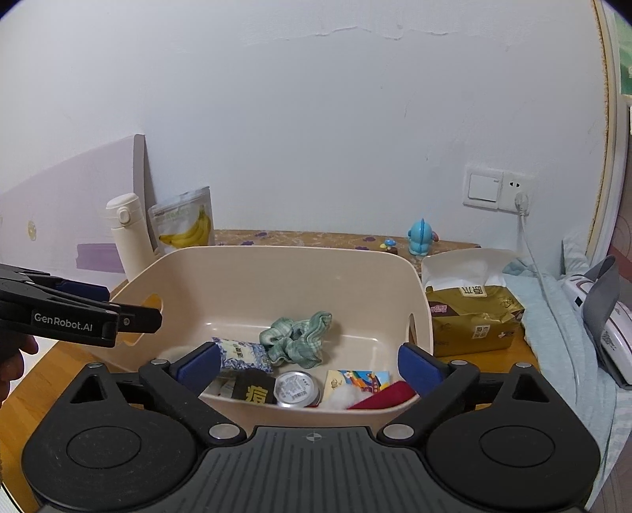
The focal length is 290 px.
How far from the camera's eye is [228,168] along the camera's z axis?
64.7 cm

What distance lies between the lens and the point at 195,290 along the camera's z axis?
14.89 inches

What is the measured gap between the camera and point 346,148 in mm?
572

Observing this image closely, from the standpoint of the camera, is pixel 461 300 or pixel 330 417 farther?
pixel 461 300

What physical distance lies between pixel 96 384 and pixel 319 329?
10.05 inches

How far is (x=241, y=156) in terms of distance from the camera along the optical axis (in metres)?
0.63

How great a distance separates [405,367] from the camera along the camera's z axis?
125mm

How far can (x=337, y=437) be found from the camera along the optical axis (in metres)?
0.06

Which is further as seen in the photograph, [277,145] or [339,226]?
[339,226]

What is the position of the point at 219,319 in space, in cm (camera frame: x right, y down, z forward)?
(-13.2, 5.8, 39.8)

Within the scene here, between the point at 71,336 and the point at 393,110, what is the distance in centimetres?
61.1

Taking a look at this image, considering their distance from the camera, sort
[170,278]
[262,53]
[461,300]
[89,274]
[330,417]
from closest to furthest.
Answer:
[330,417], [461,300], [170,278], [262,53], [89,274]

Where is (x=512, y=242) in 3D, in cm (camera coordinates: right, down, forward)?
(47.1, -8.4, 58.3)

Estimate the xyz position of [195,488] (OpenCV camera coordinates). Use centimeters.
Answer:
(-2.1, 3.7, 3.9)

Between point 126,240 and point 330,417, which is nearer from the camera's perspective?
point 330,417

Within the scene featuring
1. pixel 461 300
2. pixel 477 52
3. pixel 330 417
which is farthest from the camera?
pixel 477 52

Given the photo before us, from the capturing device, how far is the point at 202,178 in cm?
67.2

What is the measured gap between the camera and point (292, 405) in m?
0.26

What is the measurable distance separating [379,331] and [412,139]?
0.41 m

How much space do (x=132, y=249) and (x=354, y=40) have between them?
1.907ft

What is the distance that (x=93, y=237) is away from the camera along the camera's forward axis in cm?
73.4

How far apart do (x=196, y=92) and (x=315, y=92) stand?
0.946 ft

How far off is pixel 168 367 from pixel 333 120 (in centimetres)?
58.5
